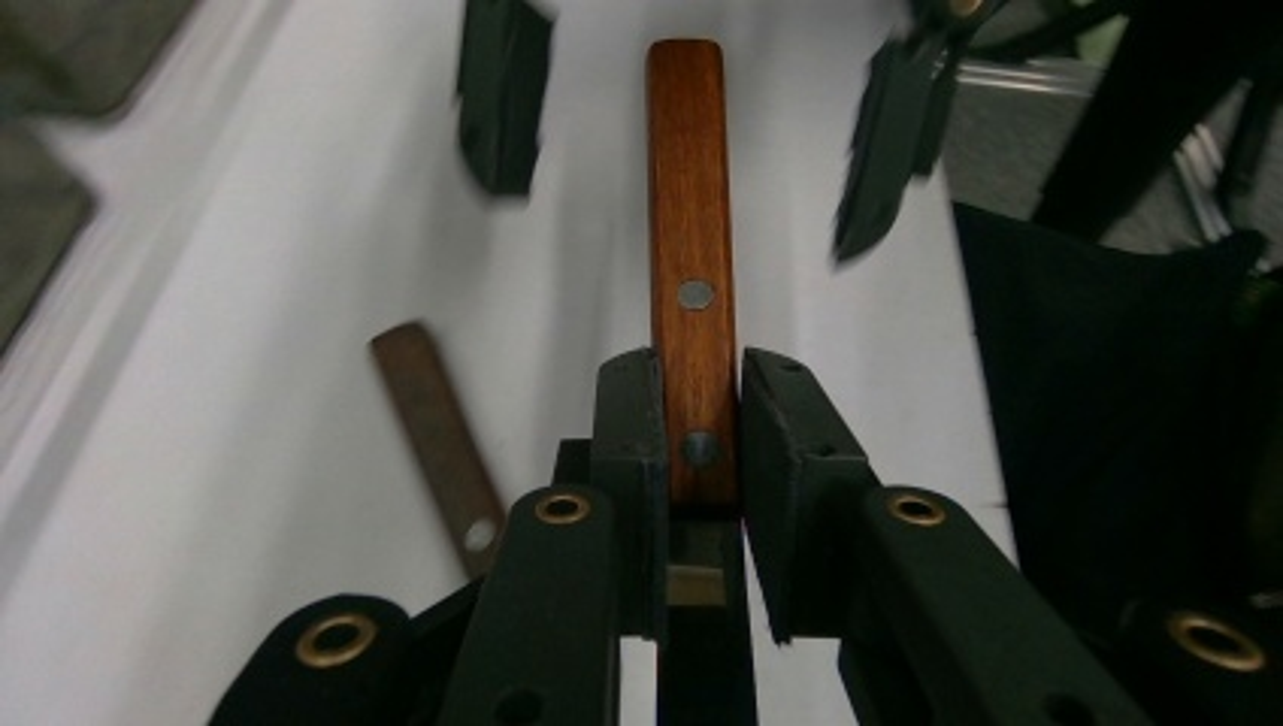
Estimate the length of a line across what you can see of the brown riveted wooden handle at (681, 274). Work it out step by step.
Actual span ≈ 1.2 cm
Endpoints: (651, 275), (729, 274)
Span in the image = √((729 - 651)² + (275 - 274)²) = 78 px
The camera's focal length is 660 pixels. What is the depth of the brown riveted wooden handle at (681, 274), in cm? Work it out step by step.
Distance = focal length · actual span / span in the image = 660 · 1.2 / 78 = 10.2 cm
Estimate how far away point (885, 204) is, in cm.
11.5
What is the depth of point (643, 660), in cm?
14.5
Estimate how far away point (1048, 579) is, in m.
0.225
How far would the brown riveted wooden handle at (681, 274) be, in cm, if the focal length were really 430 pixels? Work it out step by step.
Distance = focal length · actual span / span in the image = 430 · 1.2 / 78 = 6.6 cm
